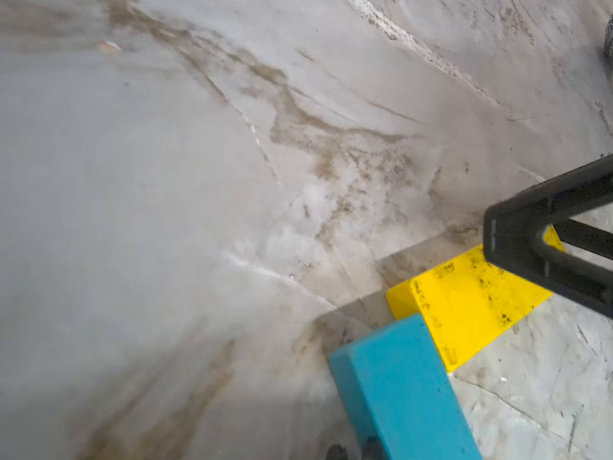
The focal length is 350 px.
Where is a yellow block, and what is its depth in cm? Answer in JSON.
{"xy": [471, 299], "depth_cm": 11.5}
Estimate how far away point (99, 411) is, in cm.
7.6
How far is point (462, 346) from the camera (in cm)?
10.8
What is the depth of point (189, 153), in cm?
10.1
